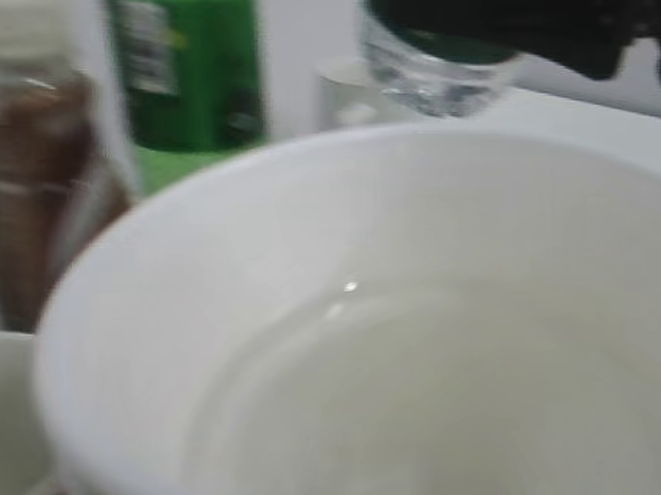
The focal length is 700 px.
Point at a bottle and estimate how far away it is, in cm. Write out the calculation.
Location: (183, 26)
Opposite edges: (123, 84), (257, 66)
Apparent size = sqrt((257 - 123)**2 + (84 - 66)**2) = 135 px
Real size ~ 5.4 cm
Depth = focal length * real size / apparent size = 700 * 5.4 / 135 = 28.0 cm
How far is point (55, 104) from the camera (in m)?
0.215
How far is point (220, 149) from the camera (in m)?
0.302
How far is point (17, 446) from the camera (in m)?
0.197
